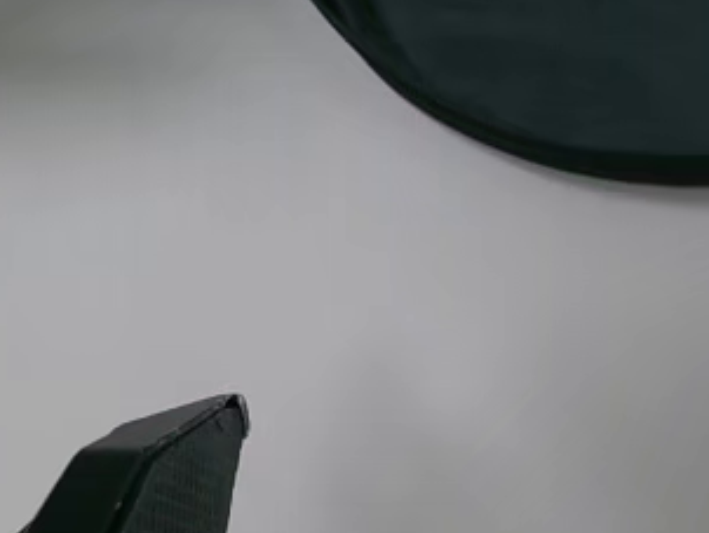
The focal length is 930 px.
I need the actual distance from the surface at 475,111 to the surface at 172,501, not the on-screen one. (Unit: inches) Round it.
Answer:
7 in
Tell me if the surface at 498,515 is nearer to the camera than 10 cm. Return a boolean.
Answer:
False
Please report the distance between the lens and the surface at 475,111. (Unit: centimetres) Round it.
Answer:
23 cm
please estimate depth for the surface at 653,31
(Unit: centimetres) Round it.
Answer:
25 cm
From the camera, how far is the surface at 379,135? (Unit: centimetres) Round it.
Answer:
24 cm
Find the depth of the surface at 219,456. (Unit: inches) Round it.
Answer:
4 in
